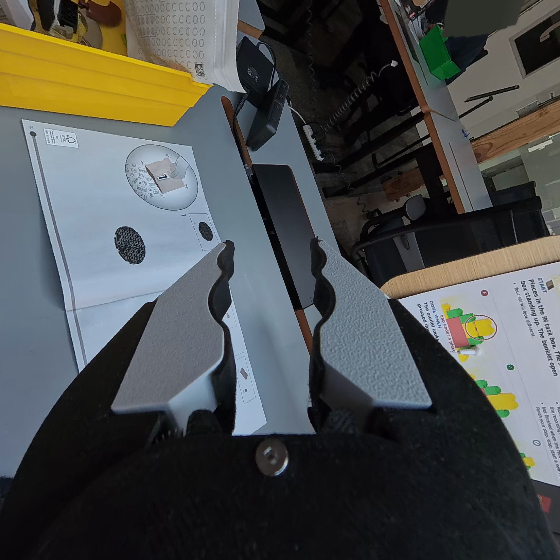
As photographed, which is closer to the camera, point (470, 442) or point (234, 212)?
point (470, 442)

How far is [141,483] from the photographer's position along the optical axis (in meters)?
0.05

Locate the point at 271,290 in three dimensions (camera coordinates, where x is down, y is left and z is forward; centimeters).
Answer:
(1.5, 1.4, 41.7)

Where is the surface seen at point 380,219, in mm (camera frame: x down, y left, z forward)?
(-292, -476, 1300)

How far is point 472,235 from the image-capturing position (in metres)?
0.96

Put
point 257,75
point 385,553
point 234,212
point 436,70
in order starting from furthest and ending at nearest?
point 436,70 > point 257,75 > point 234,212 > point 385,553

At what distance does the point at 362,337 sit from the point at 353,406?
2.0cm

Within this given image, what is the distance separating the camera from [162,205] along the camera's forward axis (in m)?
0.33

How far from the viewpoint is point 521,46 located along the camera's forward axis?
9.768 ft

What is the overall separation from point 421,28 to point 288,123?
5.826 ft

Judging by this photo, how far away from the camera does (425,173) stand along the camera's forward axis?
140.7cm

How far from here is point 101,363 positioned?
7.3 cm

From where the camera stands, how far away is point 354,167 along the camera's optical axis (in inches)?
90.09

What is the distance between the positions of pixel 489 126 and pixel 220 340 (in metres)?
4.64

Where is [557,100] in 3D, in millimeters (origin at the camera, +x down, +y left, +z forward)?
(-1165, -1782, 1735)

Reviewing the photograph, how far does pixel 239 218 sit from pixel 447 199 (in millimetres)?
1441

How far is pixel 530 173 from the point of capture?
2973 millimetres

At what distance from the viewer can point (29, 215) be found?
24.3 centimetres

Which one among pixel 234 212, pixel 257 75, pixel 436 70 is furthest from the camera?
pixel 436 70

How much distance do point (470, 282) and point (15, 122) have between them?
49.4 centimetres

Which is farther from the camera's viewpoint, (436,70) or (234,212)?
(436,70)

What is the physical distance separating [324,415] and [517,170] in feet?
13.06
